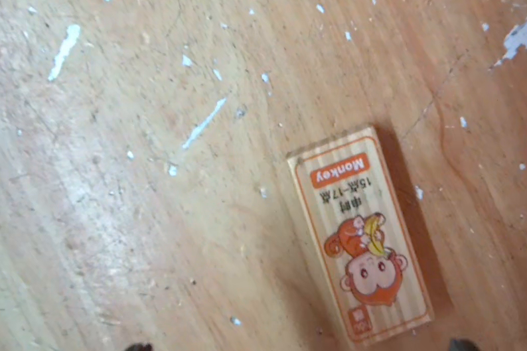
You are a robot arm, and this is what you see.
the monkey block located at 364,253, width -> 3.0 cm.
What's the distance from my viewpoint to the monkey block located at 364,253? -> 14.6 cm.
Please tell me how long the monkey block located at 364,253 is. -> 6.4 cm.
